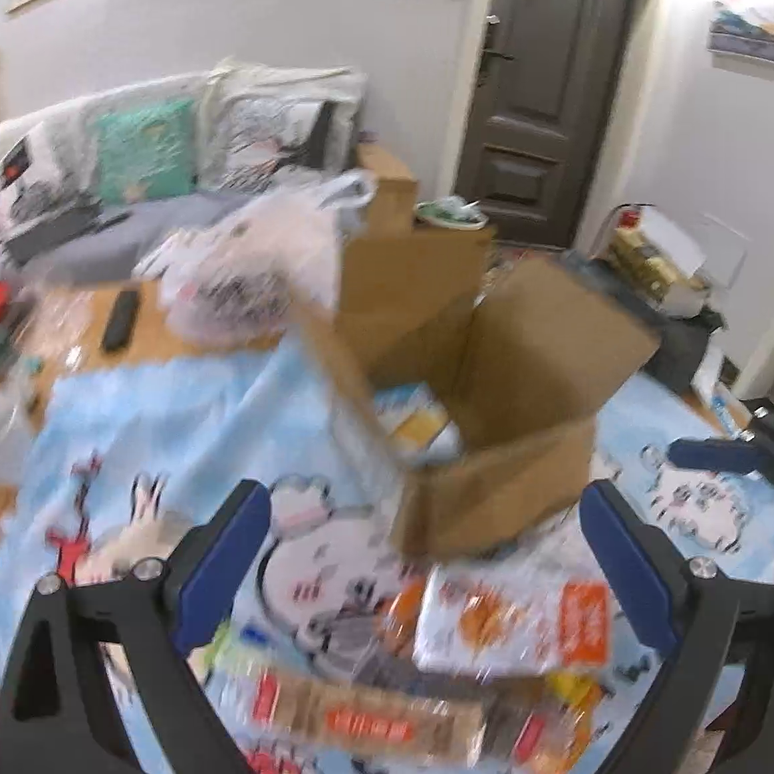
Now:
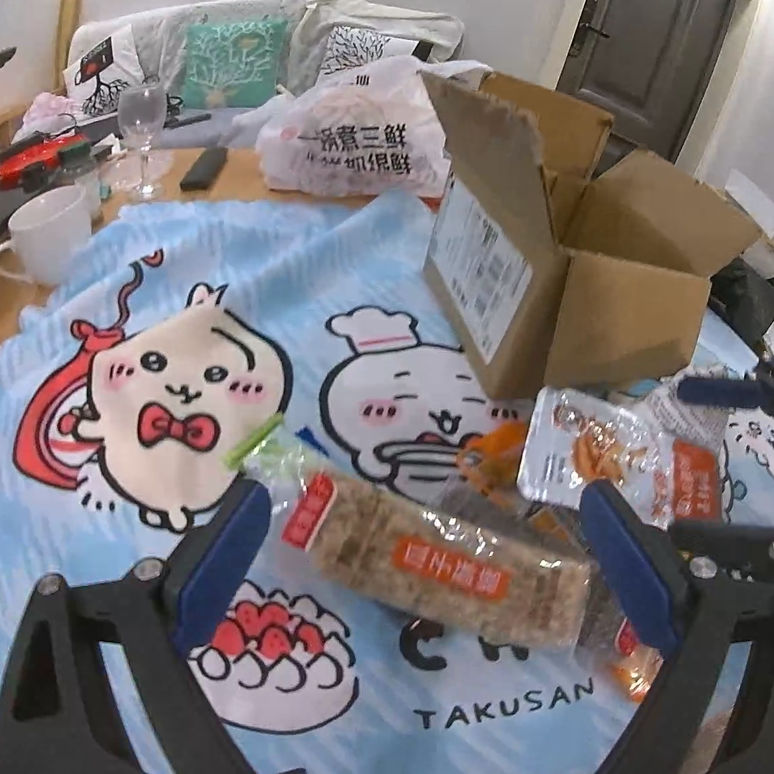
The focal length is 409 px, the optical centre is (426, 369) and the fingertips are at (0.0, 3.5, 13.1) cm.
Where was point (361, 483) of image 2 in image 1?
[296, 675]
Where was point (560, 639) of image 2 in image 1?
[459, 761]
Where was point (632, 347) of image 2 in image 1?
[512, 518]
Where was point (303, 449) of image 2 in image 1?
[251, 650]
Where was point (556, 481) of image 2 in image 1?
[447, 648]
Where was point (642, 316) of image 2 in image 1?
[519, 491]
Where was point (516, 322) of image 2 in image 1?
[399, 519]
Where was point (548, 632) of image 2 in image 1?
[448, 758]
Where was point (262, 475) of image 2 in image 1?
[226, 677]
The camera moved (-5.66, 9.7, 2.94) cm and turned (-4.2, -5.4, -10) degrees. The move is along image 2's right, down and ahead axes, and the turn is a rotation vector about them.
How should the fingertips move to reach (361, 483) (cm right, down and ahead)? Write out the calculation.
Match in image 1: (296, 675)
Lens distortion: too large to triangulate
Depth by eye ≈ 15.9 cm
Right of the camera ≈ -2.7 cm
Down from the camera ≈ 4.6 cm
Offset = (right, down, depth) - fingertips = (-2.7, 4.6, 15.9) - (0.0, 3.5, 13.1) = (-2.7, 1.1, 2.8) cm
Between the fingers? no
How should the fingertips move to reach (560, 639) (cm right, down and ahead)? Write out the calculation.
Match in image 1: (459, 761)
Lens distortion: too large to triangulate
Depth by eye ≈ 12.8 cm
Right of the camera ≈ 5.2 cm
Down from the camera ≈ 10.6 cm
Offset = (right, down, depth) - fingertips = (5.2, 10.6, 12.8) - (0.0, 3.5, 13.1) = (5.2, 7.1, -0.3) cm
Between the fingers? no
